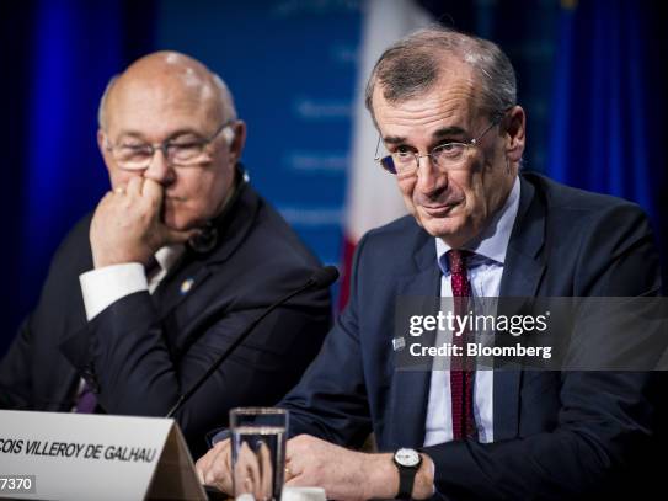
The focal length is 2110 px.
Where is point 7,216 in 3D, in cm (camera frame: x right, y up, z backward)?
(-151, 16, -975)

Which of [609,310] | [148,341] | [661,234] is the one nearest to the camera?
[609,310]

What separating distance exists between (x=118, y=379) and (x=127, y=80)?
113cm

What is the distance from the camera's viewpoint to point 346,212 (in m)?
8.99

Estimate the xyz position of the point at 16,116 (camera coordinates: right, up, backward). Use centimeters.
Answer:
(-148, 62, -982)

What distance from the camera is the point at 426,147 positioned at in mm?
4454

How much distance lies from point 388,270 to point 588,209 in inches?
24.0

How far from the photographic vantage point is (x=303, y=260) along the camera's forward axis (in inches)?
231

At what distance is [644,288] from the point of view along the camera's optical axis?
169 inches

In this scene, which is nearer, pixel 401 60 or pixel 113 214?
pixel 401 60

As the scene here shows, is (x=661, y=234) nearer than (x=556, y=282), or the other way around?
(x=556, y=282)

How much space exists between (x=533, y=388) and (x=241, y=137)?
217 cm

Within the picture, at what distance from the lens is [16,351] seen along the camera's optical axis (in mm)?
6602

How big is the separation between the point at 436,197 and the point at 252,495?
154cm

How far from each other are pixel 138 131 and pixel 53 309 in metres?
0.76

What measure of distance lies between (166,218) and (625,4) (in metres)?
3.22

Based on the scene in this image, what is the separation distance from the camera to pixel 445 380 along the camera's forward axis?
457cm

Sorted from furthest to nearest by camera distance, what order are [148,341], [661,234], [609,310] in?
[661,234] → [148,341] → [609,310]

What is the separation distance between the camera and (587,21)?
28.3 feet

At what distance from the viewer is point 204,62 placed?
9842 millimetres

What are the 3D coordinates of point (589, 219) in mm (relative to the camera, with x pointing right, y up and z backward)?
(544, 65, -4494)

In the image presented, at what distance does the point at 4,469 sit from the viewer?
11.6 feet

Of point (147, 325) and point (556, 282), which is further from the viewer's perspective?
point (147, 325)
